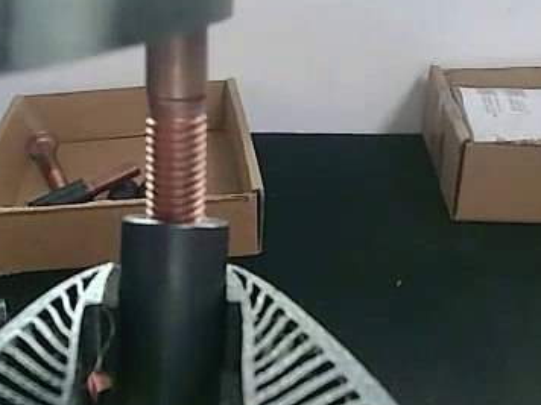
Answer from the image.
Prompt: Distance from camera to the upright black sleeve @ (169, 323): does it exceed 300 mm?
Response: no

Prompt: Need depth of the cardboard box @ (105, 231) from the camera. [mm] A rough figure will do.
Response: 353 mm

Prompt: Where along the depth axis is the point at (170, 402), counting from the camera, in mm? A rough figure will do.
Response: 119 mm

